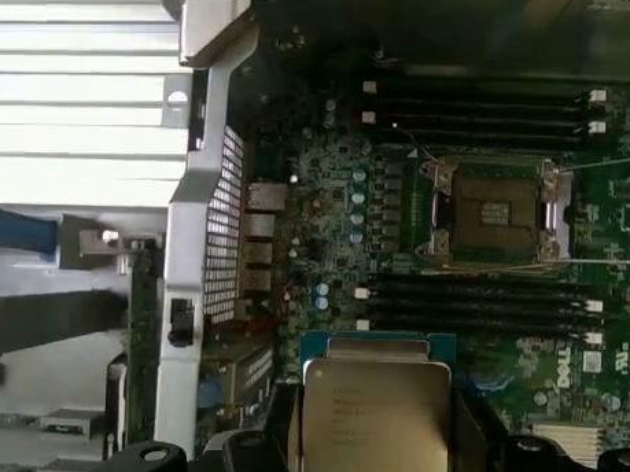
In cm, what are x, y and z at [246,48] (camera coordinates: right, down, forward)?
(-3.0, -8.3, 24.4)

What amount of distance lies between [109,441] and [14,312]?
9.3cm

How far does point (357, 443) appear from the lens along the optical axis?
136 millimetres

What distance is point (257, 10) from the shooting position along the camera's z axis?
23.8 centimetres

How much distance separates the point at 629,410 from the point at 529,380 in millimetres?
68

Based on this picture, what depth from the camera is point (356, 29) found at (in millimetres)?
306

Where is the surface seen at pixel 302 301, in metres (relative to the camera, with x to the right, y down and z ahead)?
(-0.008, 0.045, 0.368)

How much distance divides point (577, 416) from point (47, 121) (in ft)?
1.429

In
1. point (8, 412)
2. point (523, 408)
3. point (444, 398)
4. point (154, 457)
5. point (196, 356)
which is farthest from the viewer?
point (8, 412)

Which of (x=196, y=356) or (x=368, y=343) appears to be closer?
(x=368, y=343)

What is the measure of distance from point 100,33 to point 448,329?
337mm

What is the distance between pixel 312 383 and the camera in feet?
0.456

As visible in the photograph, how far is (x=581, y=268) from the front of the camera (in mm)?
353

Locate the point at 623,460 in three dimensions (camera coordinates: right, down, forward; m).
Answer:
(0.056, 0.040, 0.094)

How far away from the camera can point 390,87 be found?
1.205 ft

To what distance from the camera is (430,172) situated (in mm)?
366

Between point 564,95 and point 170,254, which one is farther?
point 564,95

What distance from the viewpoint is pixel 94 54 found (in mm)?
416

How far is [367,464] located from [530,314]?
252mm

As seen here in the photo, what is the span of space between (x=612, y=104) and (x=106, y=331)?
0.387m

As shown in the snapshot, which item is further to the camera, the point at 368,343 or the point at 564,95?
the point at 564,95

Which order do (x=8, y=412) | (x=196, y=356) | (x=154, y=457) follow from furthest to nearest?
(x=8, y=412)
(x=196, y=356)
(x=154, y=457)

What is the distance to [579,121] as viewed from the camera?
14.00 inches
